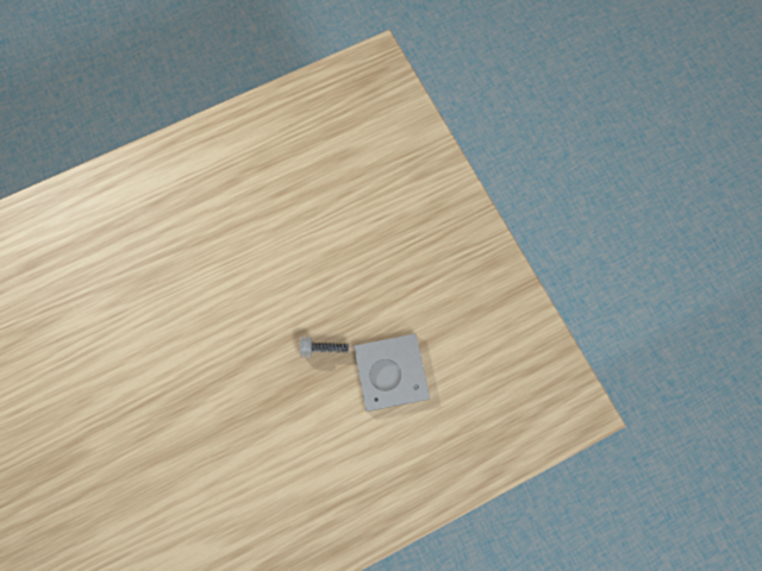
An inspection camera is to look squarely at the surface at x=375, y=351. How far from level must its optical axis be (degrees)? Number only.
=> 90
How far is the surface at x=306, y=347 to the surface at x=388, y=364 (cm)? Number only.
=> 9.0
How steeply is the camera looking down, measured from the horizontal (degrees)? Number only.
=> 74
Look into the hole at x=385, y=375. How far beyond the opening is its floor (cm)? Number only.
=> 0.7
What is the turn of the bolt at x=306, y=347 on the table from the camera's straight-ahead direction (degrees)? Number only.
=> 89
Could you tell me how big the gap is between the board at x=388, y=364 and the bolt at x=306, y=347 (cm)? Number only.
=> 0.4
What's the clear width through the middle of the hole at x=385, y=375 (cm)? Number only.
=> 3.4
